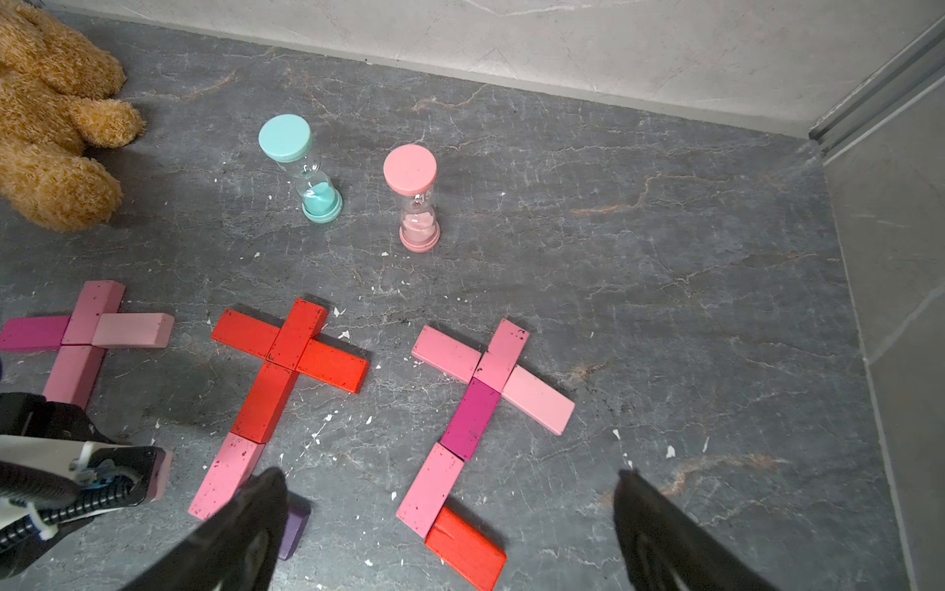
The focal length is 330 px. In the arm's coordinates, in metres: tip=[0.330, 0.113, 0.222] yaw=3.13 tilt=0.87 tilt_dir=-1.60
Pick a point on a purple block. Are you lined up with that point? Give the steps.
Purple block: pixel (477, 407)
Spot straight below the gripper: (453, 460)
Error right in the image ≈ 0.021 m
Error up in the image ≈ 0.039 m
Image right, in the arm's axes = (cos(yaw), sin(yaw)) = (cos(3.13), sin(3.13)) = (-1.000, 0.012)
Image up, in the arm's axes = (-sin(yaw), cos(yaw)) = (-0.012, -1.000)
Move = error right × image right + error up × image up = 0.021 × (-1.000, 0.012) + 0.039 × (-0.012, -1.000) = (-0.021, -0.039) m
Goal = tip + move = (0.330, 0.113) + (-0.021, -0.039) = (0.309, 0.074) m
Distance to move = √((-0.021)² + (-0.039)²) = 0.044 m
Lined up (within 0.02 m)? 0.044 ≥ 0.02, so no
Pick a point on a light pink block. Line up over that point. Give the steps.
Light pink block: pixel (126, 331)
Spot straight below the gripper: (453, 460)
Error right in the image ≈ -0.308 m
Error up in the image ≈ 0.100 m
Image right, in the arm's axes = (cos(yaw), sin(yaw)) = (cos(3.13), sin(3.13)) = (-1.000, 0.012)
Image up, in the arm's axes = (-sin(yaw), cos(yaw)) = (-0.012, -1.000)
Move = error right × image right + error up × image up = -0.308 × (-1.000, 0.012) + 0.100 × (-0.012, -1.000) = (0.307, -0.104) m
Goal = tip + move = (0.330, 0.113) + (0.307, -0.104) = (0.637, 0.009) m
Distance to move = √(0.307² + (-0.104)²) = 0.324 m
Already lined up (within 0.02 m)? 0.324 ≥ 0.02, so no
